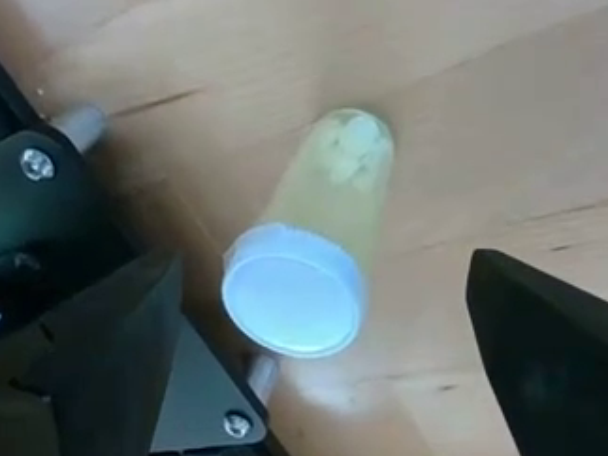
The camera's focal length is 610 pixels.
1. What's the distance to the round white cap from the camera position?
11.4 centimeters
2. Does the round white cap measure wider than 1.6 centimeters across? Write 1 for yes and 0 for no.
1
